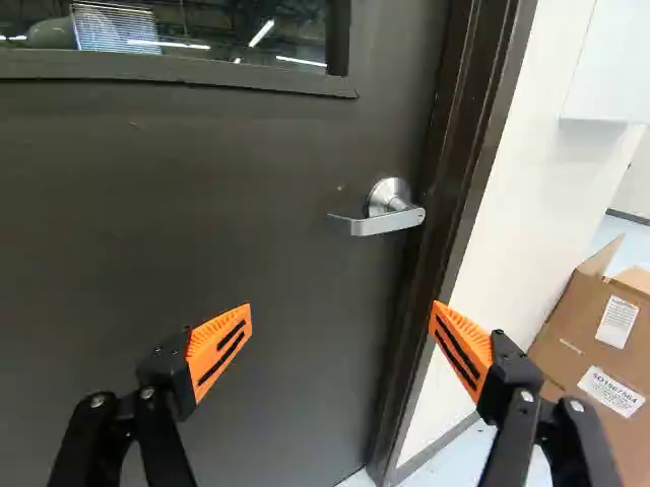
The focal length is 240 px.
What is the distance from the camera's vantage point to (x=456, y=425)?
89.1 centimetres

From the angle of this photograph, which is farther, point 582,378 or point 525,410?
point 582,378

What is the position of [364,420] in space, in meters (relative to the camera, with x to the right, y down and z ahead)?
(0.086, 0.486, 0.699)

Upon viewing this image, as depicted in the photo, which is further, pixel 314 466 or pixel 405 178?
pixel 314 466

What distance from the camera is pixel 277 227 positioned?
33.1cm

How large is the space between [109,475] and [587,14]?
691mm

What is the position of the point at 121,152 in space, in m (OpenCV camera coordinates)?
(-0.200, -0.094, 0.223)

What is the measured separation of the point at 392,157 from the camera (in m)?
0.375

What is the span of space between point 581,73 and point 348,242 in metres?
0.468

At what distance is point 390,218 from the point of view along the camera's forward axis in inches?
13.05

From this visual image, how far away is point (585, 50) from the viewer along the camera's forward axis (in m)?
0.364

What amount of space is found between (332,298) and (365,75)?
33.7cm

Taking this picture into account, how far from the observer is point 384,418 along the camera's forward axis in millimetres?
678

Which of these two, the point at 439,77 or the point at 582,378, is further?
the point at 582,378

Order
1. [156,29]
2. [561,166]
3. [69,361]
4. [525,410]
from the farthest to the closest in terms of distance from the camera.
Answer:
[561,166]
[69,361]
[156,29]
[525,410]

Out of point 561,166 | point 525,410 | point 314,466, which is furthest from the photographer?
point 314,466

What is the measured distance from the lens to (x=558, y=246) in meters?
0.646

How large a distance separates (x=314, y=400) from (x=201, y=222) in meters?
0.457

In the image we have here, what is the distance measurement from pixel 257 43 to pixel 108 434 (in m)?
0.325

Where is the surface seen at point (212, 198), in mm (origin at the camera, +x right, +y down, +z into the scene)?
(-139, -63, 277)

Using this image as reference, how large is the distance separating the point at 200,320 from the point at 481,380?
0.334 metres

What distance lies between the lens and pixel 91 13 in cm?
18.3

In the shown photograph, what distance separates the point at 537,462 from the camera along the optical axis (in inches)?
33.58
